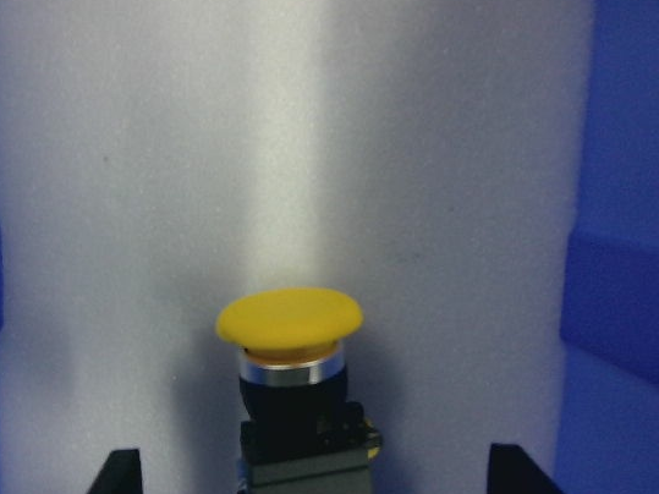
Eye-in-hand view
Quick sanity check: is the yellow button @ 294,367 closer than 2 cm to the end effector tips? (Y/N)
N
